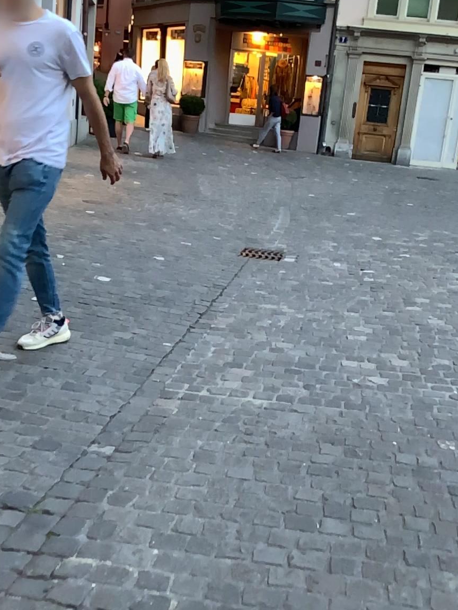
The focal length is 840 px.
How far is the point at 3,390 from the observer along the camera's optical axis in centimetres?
339

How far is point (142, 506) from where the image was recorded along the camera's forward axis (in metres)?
2.59

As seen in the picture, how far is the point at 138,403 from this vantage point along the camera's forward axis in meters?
3.46

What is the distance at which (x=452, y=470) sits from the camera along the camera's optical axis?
9.87ft

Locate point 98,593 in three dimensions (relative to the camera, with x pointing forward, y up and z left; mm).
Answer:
(2111, -726, 327)

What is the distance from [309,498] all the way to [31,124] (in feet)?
6.20

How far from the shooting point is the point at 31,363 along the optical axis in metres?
3.76

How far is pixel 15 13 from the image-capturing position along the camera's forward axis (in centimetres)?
340

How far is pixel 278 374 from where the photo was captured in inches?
155

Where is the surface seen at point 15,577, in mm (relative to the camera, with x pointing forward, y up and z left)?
(2151, -698, 546)

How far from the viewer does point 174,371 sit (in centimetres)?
388

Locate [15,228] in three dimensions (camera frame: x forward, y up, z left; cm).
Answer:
(350, 32, 88)

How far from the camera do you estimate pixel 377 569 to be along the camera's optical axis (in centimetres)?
231

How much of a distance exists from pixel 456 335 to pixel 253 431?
197 centimetres
